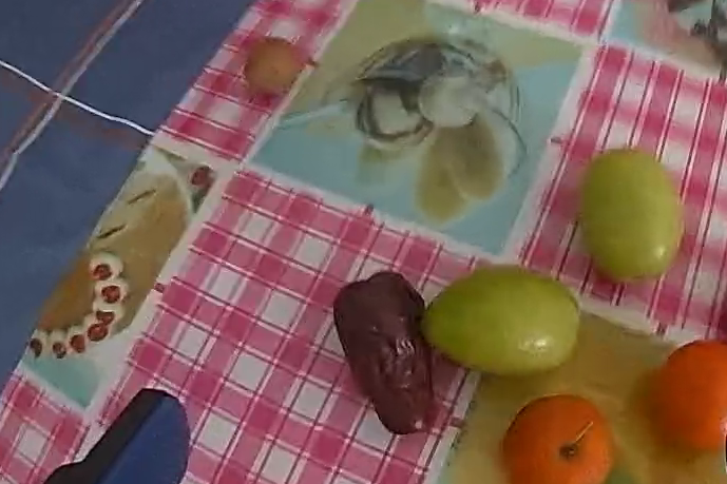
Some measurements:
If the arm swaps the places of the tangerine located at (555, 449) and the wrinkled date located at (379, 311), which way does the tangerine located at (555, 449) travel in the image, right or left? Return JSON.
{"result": "left"}
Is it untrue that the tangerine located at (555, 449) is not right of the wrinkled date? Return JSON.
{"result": "yes"}
